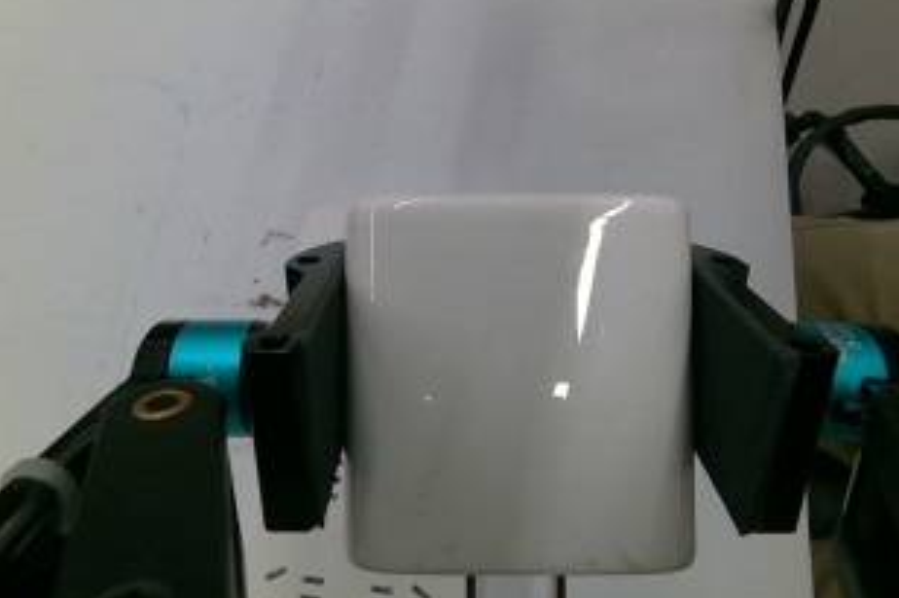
The photo places the white plug block at a depth of 0.085 meters.
The physical width of the white plug block comes out to 0.046 meters.
